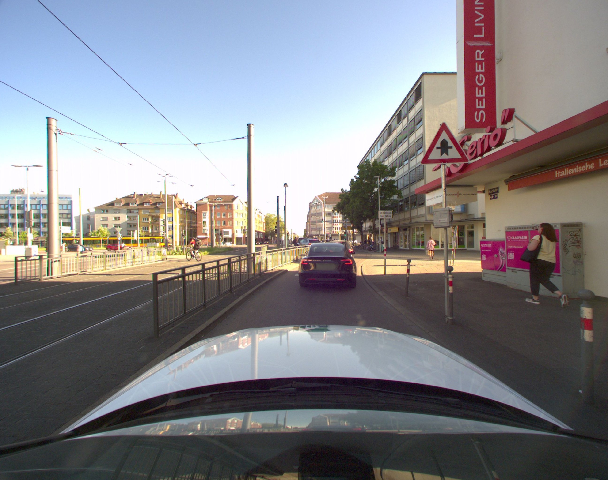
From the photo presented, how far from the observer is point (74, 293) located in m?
6.32

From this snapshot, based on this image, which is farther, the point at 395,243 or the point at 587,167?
the point at 395,243

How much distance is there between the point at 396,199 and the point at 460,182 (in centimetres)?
2698

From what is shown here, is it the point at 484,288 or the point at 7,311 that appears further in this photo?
the point at 484,288

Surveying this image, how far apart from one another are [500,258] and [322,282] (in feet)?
18.0

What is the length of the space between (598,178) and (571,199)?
62 cm

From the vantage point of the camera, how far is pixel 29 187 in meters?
21.4

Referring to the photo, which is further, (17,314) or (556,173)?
(556,173)

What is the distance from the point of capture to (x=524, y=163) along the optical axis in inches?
231

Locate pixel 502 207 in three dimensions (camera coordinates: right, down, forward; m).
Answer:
(6.20, -0.99, 7.26)

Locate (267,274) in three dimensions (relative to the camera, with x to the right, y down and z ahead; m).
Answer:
(-1.66, 1.44, 9.37)

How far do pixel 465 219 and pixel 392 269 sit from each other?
1721cm

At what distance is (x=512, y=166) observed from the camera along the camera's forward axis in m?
6.13

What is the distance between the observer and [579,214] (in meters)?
5.25

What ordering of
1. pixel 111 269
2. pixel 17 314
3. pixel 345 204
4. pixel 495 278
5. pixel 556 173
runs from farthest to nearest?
pixel 345 204, pixel 111 269, pixel 495 278, pixel 556 173, pixel 17 314

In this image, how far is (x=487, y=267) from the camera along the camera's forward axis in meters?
7.47

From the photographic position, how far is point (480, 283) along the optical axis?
23.5 ft

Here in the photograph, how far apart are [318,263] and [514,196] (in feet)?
20.4

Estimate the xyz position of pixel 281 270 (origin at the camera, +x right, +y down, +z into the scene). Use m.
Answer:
(-1.24, 1.44, 10.55)

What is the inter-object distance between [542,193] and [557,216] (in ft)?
2.38

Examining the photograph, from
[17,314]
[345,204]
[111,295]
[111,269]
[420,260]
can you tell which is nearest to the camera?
[17,314]

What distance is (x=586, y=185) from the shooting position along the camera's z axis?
513cm

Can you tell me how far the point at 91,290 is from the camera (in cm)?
658
